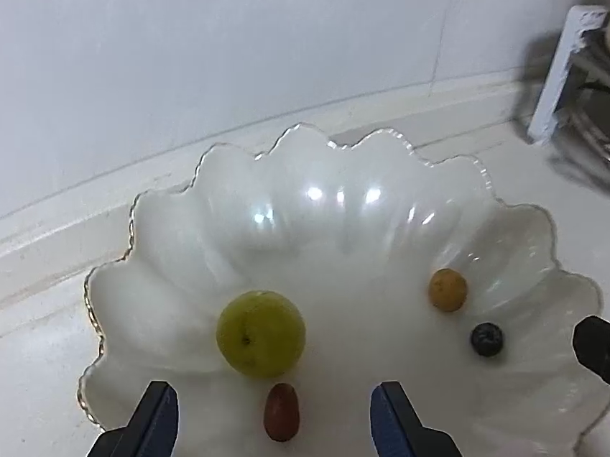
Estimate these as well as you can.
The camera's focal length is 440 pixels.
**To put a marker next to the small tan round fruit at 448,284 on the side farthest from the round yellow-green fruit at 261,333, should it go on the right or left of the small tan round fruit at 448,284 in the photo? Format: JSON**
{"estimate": "right"}

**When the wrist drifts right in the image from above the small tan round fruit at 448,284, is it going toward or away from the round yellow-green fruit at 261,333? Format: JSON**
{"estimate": "away from"}

